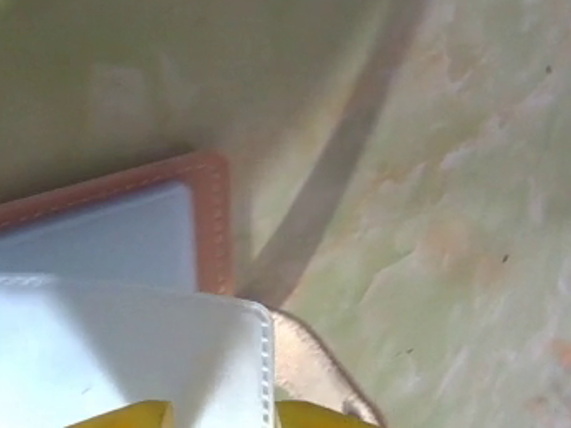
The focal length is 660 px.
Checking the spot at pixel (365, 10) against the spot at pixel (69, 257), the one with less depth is the spot at pixel (69, 257).
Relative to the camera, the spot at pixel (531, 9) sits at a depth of 22.1 cm.
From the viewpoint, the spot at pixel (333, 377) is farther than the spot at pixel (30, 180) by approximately 8.6 cm.
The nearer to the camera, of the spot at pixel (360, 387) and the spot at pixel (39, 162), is the spot at pixel (39, 162).
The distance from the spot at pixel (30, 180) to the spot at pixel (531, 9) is 17.8 cm.
